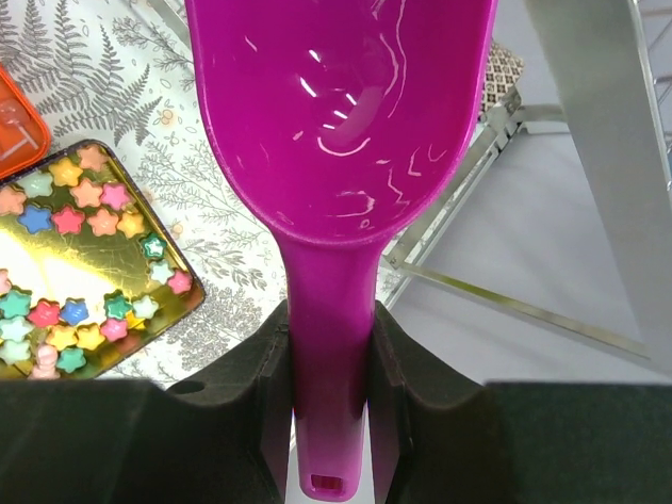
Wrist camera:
Quick one: depth of the point at (x=447, y=248)?
=> 64.2 cm
For my depth test, please say which of the point at (x=484, y=173) and the point at (x=223, y=184) is the farther object.
=> the point at (x=484, y=173)
depth check: the point at (x=498, y=129) vs the point at (x=220, y=246), which is farther
=> the point at (x=498, y=129)
